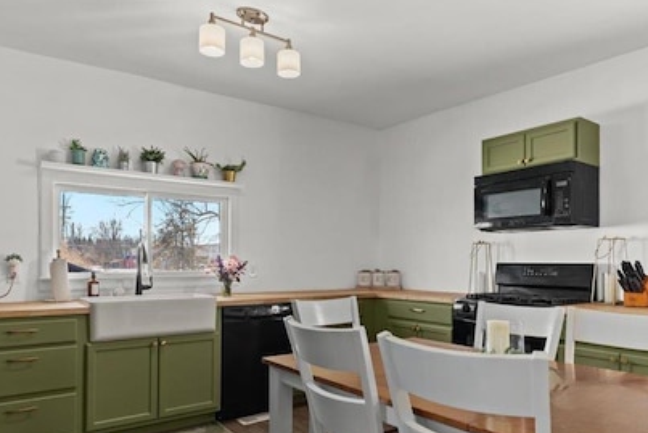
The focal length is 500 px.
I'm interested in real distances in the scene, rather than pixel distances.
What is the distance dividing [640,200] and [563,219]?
0.49 metres

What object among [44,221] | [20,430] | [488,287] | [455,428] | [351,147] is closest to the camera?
[455,428]

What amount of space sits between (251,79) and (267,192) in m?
0.98

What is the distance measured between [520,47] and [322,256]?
2.39 m

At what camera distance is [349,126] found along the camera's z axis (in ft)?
16.5

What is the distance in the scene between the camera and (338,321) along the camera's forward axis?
2505 mm

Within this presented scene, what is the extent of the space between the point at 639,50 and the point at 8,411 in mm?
4344

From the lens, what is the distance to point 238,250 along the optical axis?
4.17m

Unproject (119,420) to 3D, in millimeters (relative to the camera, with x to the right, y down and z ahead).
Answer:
(-1263, 1268, 3024)

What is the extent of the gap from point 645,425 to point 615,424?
66 mm

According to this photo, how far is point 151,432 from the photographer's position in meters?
3.21

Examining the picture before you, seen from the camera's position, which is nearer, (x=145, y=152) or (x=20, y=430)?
(x=20, y=430)

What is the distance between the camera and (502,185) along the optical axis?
3.65 m

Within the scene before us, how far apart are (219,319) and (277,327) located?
0.46 m

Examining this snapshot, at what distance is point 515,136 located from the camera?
3598 millimetres

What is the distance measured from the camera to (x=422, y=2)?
272 cm

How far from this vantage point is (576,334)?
2.03 metres

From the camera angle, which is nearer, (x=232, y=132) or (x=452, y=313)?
(x=452, y=313)

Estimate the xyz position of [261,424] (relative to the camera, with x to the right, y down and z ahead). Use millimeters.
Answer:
(-438, 1458, 3415)

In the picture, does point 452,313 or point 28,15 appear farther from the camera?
point 452,313

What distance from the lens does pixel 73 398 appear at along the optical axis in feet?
9.47

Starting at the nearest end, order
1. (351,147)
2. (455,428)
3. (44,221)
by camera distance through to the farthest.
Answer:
(455,428) < (44,221) < (351,147)

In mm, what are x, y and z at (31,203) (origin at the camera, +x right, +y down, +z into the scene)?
(-1928, -75, 3345)
